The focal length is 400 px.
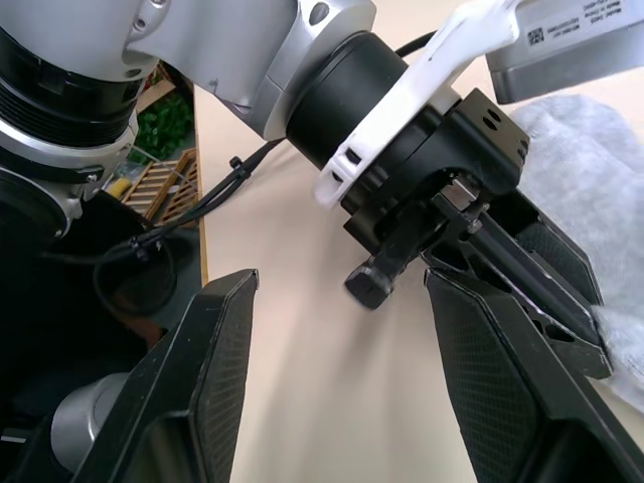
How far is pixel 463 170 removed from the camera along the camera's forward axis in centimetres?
11.5

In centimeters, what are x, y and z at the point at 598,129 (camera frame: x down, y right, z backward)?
(-5.1, 13.1, -18.3)

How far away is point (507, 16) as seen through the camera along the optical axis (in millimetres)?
89

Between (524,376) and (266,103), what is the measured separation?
0.109 metres

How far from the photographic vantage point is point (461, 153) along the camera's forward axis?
4.48 inches

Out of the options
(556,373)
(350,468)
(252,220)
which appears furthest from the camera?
(252,220)

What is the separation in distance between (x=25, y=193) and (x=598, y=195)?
0.841 feet

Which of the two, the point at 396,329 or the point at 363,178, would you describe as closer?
the point at 363,178

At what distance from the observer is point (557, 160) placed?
0.178 m

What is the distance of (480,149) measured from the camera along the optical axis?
0.113 metres

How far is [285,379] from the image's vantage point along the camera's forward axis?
18.8 centimetres

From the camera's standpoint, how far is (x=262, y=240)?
0.827 ft

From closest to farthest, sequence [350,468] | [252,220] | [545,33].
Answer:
[545,33]
[350,468]
[252,220]

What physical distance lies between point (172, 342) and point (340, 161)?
7.2 cm

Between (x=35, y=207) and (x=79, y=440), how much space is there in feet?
0.776

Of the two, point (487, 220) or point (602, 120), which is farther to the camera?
point (602, 120)

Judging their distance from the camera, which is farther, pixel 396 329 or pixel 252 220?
pixel 252 220

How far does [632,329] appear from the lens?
4.56 inches

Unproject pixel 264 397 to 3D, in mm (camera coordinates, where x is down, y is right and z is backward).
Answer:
(75, -26, -186)

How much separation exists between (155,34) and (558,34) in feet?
0.376

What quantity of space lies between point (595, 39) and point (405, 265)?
7.2 centimetres

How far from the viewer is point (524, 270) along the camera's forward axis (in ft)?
0.384

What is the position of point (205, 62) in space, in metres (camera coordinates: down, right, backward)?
(-0.056, -0.036, -0.125)
